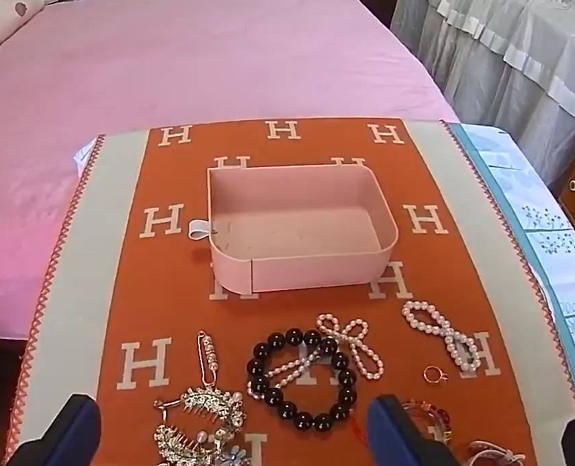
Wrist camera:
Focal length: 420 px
Question: What depth does the camera see point column 446, row 256 at? Roughly is fine. Spell it out.
Answer: seventeen inches

Question: I want to know how far point column 495, row 181 is from point column 294, row 188. Roughly is fine. Spell it out.
Answer: twelve inches

Question: distance camera point column 294, row 212
Roughly is fine. Spell it out.
Answer: eighteen inches

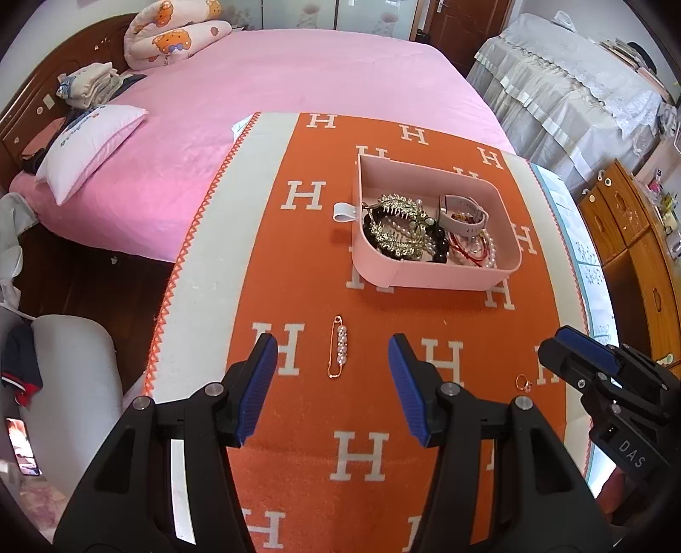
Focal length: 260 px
Question: What depth does the camera see point column 291, row 117 at? Roughly is fine. Spell it out.
Answer: fifteen inches

Question: I want to know how far point column 311, row 349 is from point column 470, row 123. Roughly is fine. Spell it out.
Answer: thirty-three inches

Question: distance camera point column 154, row 297
Roughly is fine. Spell it out.
Answer: thirty-five inches

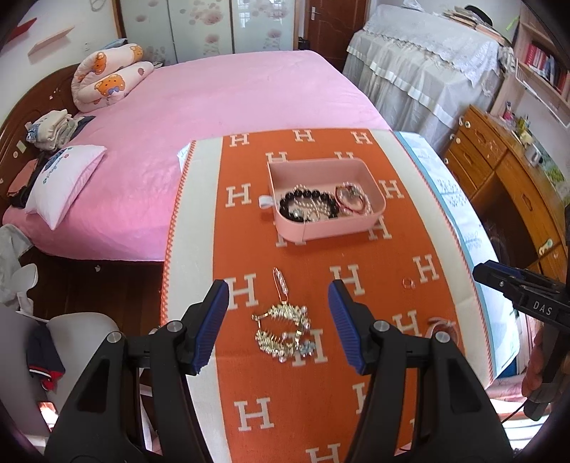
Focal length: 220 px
Question: What depth does the camera see point column 267, row 157 at? Roughly is fine. Spell it out.
Answer: seventeen inches

Question: I want to know how far point column 193, row 191 is from point column 319, row 74. Roughly is fine. Spell it out.
Answer: forty-six inches

Question: distance camera point column 298, row 220
Roughly is fine. Spell it out.
Answer: thirteen inches

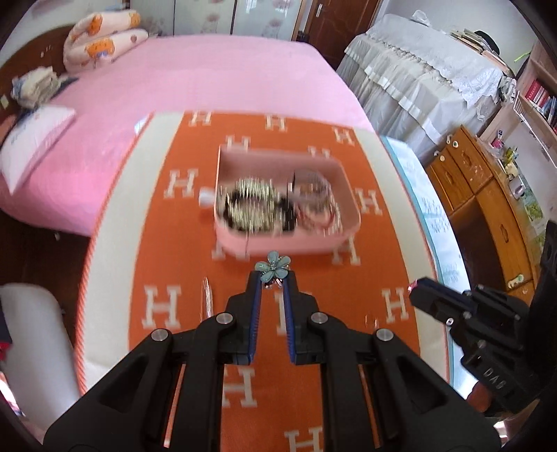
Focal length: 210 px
Question: What depth does the camera see point column 218, row 241 at? Roughly is fine. Spell it out.
Answer: ten inches

Question: I want to know how far point column 218, row 241 is from point column 191, row 90. Roughly is fine. Spell it out.
Answer: twenty-seven inches

Question: distance camera point column 226, row 157
Roughly is fine. Spell it out.
Answer: eleven inches

